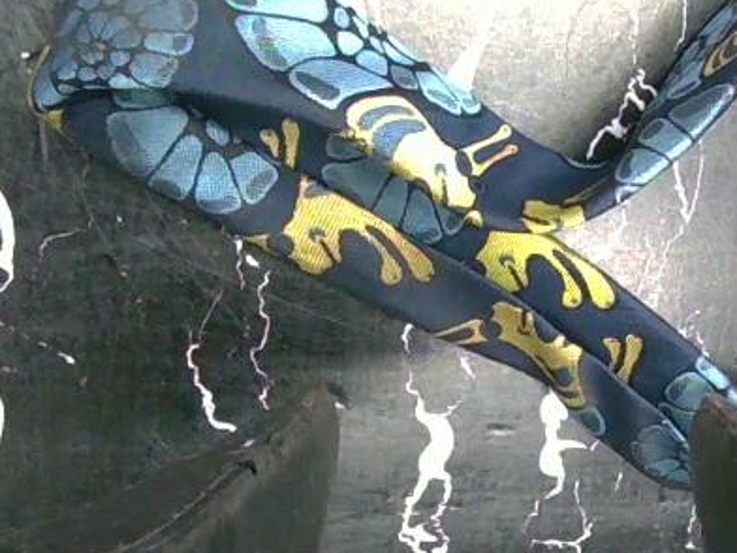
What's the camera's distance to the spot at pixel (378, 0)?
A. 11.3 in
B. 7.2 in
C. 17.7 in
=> B
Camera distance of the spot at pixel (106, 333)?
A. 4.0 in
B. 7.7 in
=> B
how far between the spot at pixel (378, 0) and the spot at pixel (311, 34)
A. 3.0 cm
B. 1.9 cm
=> A
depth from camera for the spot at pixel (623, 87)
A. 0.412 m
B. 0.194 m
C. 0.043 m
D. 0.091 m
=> B
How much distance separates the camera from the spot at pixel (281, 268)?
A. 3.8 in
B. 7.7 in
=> B
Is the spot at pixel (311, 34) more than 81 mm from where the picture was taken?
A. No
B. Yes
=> B
